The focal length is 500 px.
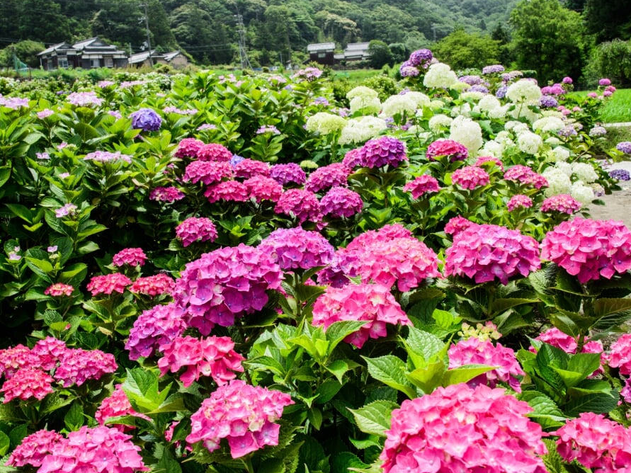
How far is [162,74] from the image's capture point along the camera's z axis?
9.72 m

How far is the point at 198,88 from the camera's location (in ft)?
14.9

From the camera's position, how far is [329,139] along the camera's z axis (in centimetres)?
369

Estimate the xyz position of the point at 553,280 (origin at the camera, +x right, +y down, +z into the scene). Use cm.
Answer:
(77, 14, 165)

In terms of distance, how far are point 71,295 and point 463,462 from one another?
183 cm

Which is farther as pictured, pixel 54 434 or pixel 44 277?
pixel 44 277

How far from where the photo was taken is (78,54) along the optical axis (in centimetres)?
5886

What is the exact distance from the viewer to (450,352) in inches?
48.3

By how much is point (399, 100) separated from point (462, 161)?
1.13m

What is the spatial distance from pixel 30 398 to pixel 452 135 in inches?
114

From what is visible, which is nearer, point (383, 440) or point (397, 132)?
point (383, 440)

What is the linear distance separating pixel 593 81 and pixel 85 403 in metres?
38.5

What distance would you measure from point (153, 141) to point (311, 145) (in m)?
1.42

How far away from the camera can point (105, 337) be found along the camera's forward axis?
2024 millimetres

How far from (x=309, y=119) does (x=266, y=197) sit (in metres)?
1.41

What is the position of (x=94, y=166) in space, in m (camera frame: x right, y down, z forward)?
(-1.14, -0.37, 2.55)

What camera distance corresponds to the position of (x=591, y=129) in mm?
5254

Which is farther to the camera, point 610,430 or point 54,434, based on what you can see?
point 54,434

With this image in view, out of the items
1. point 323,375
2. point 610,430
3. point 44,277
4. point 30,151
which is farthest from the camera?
point 30,151

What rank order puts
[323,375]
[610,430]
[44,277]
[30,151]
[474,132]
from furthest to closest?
1. [474,132]
2. [30,151]
3. [44,277]
4. [323,375]
5. [610,430]

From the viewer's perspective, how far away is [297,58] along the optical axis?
78.4 metres

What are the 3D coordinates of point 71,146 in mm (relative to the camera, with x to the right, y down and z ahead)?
(-1304, -480, 2627)

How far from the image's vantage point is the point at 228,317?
1.44m
